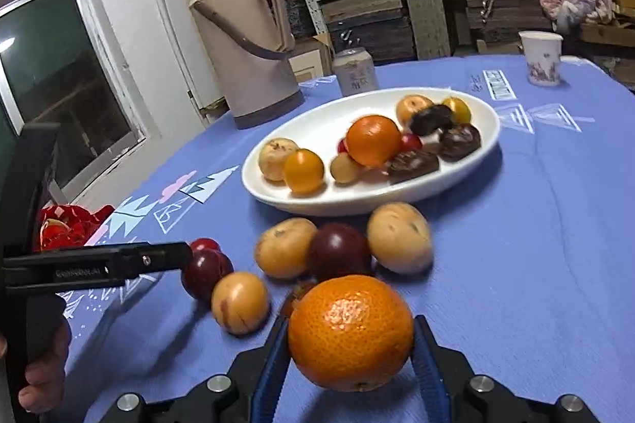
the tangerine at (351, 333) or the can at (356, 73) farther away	the can
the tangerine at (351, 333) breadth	0.04 m
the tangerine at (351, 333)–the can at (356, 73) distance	0.46 m
